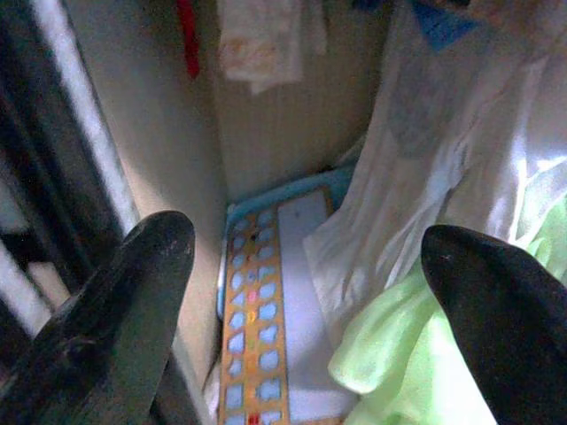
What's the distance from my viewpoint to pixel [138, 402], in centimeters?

6.9 cm.

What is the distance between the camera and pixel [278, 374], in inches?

18.4 in.

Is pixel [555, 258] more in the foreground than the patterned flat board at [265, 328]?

Yes.

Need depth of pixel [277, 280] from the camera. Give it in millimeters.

553 mm.

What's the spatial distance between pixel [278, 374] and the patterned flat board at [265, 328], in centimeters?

7.0 cm.

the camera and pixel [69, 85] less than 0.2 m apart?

Yes.

